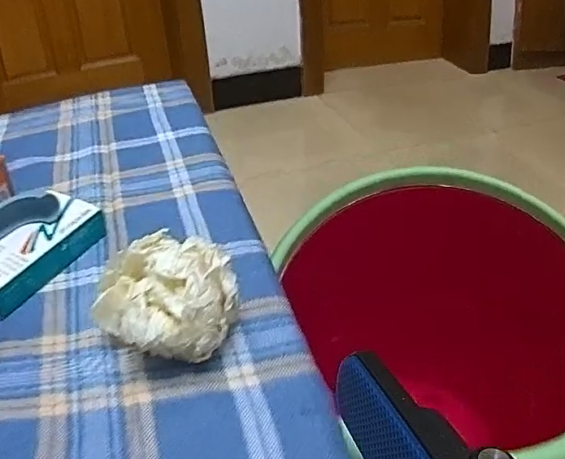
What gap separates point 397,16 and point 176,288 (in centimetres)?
219.6

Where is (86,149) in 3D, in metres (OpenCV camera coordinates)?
(-0.156, -0.066, 0.379)

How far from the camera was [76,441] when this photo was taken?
182 millimetres

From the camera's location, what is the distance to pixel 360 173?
4.752 ft

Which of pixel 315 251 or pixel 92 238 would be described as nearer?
pixel 92 238

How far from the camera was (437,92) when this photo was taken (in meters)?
1.95

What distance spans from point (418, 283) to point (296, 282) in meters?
0.13

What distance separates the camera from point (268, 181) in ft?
4.64

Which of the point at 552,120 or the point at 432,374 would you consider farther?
the point at 552,120

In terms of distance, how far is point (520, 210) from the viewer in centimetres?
34.7

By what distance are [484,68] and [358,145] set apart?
1.03 m

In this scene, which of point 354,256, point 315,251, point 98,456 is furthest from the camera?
point 354,256

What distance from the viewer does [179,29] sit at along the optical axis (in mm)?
1577

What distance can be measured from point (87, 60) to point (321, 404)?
1.81m

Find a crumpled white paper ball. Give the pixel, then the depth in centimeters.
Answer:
(168, 298), 20.1 centimeters

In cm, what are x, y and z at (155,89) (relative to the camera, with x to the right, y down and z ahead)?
(-12.3, -14.0, 47.5)

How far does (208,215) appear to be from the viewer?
307mm

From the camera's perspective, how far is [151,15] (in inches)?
66.54
